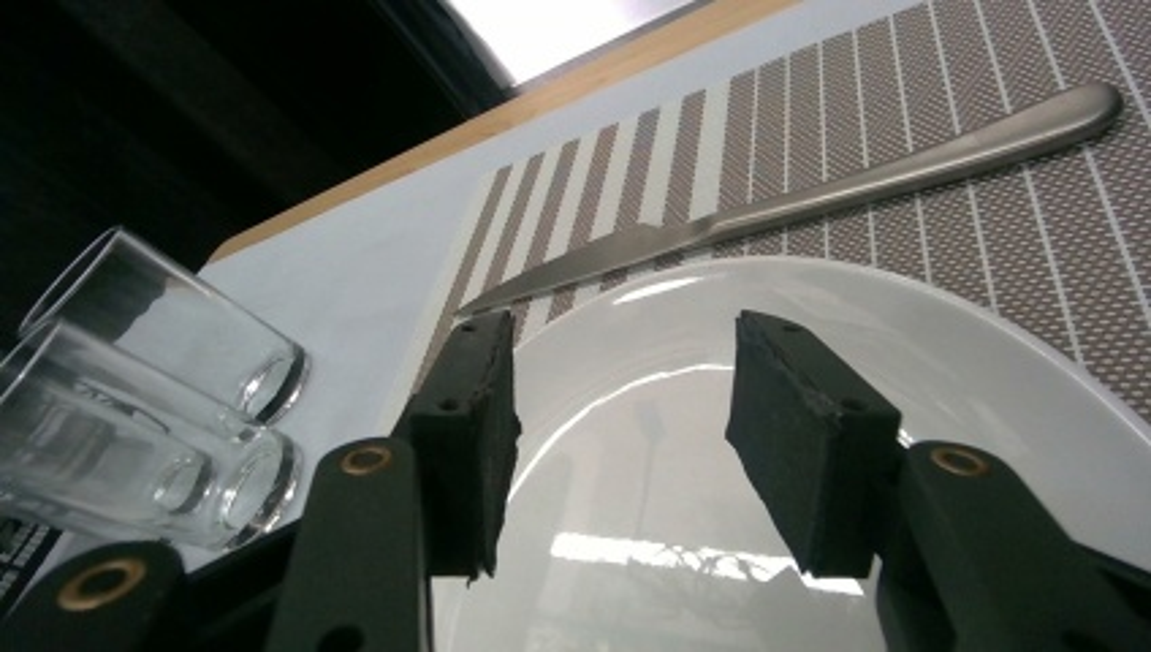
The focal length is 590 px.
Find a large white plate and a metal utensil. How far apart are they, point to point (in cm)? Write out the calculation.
Large white plate: at (650, 566), depth ~ 15.0 cm
Metal utensil: at (1073, 115), depth ~ 15.3 cm
Difference in the image plane ~ 16.1 cm
Depth difference = 15.3 - 15.0 = 0.3 cm
Total distance = sqrt(difference in the image plane**2 + depth difference**2) = sqrt(16.1**2 + 0.3**2) = 16.1 cm
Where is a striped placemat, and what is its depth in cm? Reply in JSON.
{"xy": [1024, 237], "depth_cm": 14.7}
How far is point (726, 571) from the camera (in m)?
0.138
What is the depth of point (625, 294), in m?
0.188
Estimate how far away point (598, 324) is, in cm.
19.1
